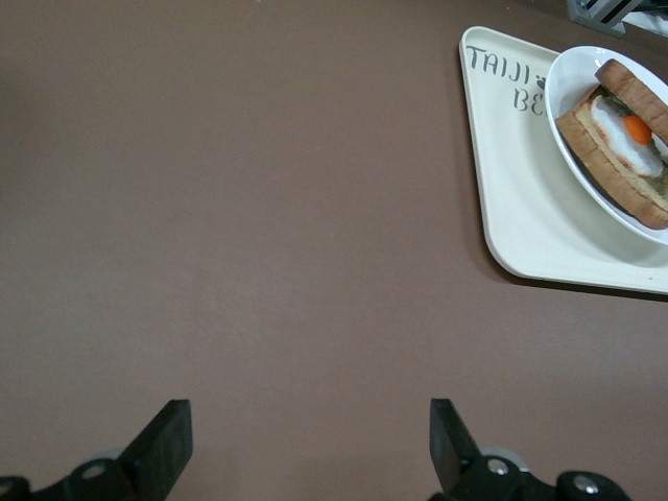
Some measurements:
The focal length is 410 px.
The egg slice @ (624, 141) lies ahead of the gripper tips, along the gripper axis, by 212 mm.
To face the egg slice @ (624, 141) head-on, the hand should translate 269 mm to the right and 147 mm up.
